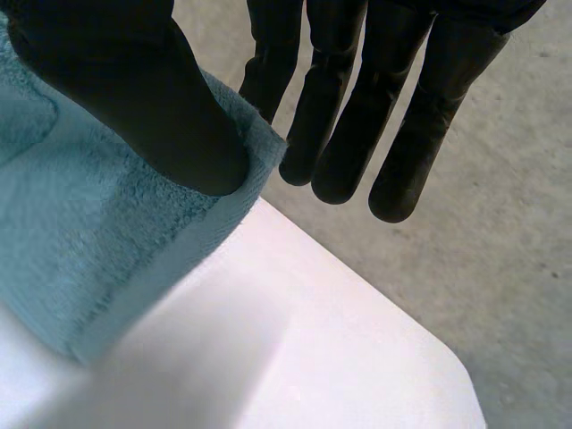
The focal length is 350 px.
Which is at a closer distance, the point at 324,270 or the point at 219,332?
the point at 219,332

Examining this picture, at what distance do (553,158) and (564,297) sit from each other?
0.739ft

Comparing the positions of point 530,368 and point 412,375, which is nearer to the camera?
point 412,375

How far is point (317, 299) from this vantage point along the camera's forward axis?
0.475 meters

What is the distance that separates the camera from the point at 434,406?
43.3 cm

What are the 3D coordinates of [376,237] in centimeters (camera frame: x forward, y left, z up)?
(63.0, -16.8, -4.6)

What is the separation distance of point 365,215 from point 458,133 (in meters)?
0.201

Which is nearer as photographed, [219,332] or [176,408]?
[176,408]

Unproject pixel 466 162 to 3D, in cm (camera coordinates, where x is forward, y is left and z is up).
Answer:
(56.4, -29.5, 7.9)

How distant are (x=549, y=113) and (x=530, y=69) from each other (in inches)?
2.78

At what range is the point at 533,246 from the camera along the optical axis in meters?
0.560

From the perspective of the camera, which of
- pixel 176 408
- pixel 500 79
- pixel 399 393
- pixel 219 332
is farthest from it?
pixel 500 79

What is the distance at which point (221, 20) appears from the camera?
0.627 m

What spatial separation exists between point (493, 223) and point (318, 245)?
0.955ft

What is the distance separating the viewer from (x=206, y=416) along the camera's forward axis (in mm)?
239

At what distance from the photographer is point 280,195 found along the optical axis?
2.179ft

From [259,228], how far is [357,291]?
0.631 feet

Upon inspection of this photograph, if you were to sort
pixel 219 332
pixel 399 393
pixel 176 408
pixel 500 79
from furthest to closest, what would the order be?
pixel 500 79 > pixel 399 393 > pixel 219 332 > pixel 176 408

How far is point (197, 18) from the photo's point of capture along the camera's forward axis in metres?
0.639

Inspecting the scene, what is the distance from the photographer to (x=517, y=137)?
53.6 cm

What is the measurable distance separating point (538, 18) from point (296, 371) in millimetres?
579

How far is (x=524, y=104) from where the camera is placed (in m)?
0.524

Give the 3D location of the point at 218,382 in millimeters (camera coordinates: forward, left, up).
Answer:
(267, 49, -131)
